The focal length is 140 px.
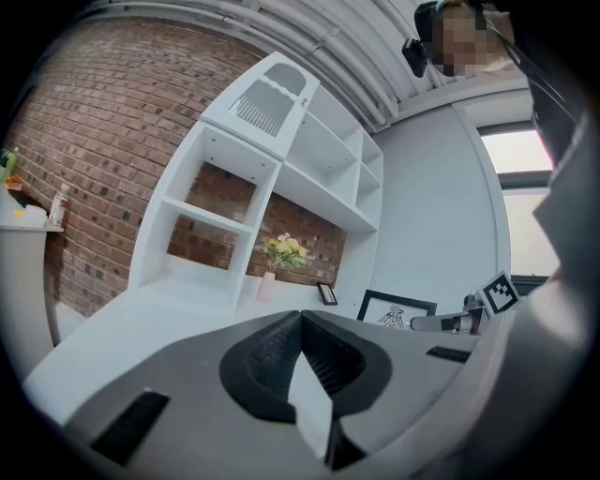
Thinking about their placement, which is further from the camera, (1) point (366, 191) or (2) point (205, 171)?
(1) point (366, 191)

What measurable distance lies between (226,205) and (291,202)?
0.363 m

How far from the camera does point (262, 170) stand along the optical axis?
478 mm

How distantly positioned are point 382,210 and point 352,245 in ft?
1.793

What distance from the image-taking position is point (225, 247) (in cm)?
62.1

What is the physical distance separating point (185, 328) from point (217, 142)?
0.511 meters

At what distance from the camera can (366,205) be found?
2.959 ft

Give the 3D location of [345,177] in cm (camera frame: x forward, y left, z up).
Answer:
(73.9, -26.1, 34.2)

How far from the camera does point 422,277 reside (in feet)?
2.521

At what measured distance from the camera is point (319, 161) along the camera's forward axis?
0.800 metres

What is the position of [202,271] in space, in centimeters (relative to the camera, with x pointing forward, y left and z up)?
(49.8, 39.2, -13.4)

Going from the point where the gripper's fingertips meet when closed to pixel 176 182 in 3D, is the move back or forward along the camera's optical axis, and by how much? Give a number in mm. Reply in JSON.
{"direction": "forward", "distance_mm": 192}

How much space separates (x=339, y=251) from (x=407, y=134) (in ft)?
4.839

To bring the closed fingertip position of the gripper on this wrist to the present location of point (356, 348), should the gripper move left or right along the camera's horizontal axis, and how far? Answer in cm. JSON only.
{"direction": "right", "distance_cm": 1.9}

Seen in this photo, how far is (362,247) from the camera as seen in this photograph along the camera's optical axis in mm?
853

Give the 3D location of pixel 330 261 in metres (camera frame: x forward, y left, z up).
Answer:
(1.022, -0.232, -0.169)

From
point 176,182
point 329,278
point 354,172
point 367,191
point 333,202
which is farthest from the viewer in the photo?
point 329,278

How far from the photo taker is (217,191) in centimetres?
59.0

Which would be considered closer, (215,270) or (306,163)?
(215,270)

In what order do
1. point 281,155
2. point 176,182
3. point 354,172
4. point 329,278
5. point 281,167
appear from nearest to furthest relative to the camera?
point 176,182
point 281,155
point 281,167
point 354,172
point 329,278

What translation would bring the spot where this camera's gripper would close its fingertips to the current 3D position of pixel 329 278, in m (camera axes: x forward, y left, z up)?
(0.912, -0.219, -0.252)

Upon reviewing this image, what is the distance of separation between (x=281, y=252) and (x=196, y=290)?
345mm

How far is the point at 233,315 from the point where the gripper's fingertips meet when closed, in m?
0.344

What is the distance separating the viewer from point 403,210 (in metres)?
1.001

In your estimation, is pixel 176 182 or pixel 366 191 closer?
pixel 176 182

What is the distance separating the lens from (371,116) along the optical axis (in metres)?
1.096

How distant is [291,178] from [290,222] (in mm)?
325
